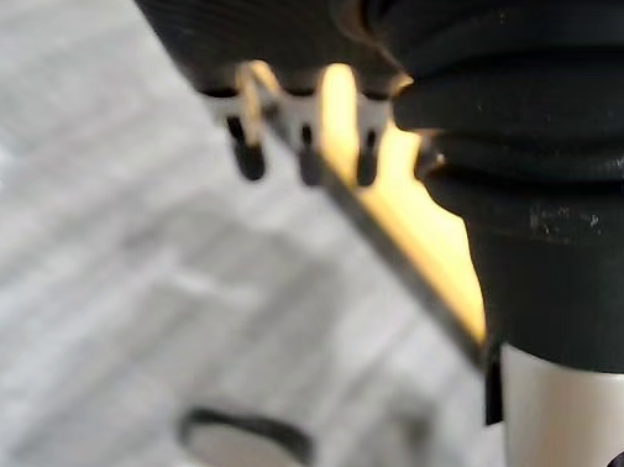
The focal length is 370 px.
Q: If I'm looking through this camera, how far away is point (206, 304)? Roughly is fine.
A: About 539 mm.
Q: How far is point (444, 73) away from point (114, 45)? Roughly is fine.
A: About 694 mm.
Q: Point (252, 124) is how far from the camera? Roughly is fine.
A: About 159 mm.
